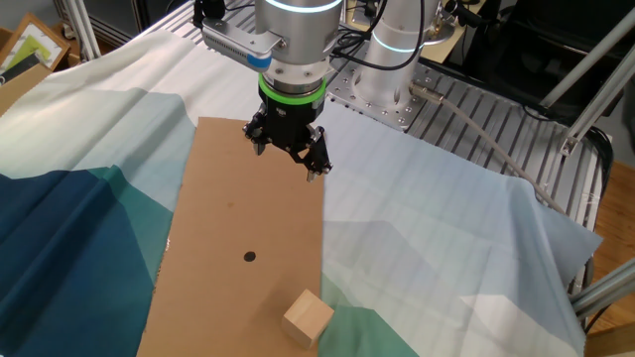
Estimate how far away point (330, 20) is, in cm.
49.6
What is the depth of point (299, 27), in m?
0.48
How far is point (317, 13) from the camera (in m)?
0.48
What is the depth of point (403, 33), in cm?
98.3
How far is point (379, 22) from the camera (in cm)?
101.0
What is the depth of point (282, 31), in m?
0.49
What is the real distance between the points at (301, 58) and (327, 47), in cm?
3.5
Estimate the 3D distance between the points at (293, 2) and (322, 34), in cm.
5.5
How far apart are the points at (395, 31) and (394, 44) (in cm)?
3.2
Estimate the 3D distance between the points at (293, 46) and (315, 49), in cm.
2.6
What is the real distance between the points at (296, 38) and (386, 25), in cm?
55.8
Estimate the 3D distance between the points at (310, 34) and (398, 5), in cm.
52.8
